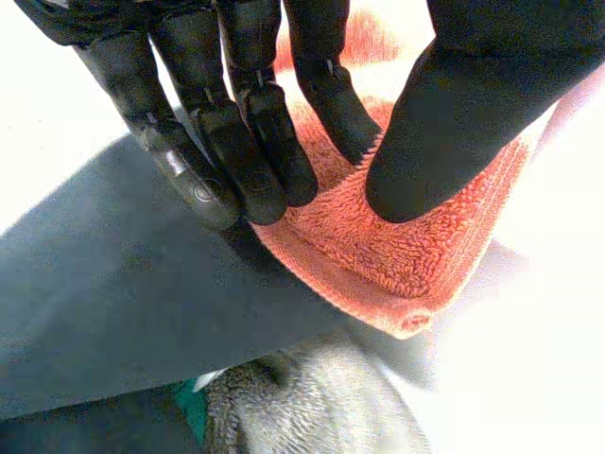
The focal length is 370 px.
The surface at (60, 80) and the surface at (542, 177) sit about 55.7 centimeters from each other.
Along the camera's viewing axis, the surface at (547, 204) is 15.8 centimeters out.
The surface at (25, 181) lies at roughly 49.8 centimeters from the camera.
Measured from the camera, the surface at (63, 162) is 51.1 centimeters away.
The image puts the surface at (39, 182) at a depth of 50.6 centimeters.
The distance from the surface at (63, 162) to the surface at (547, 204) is 56.9 centimeters.
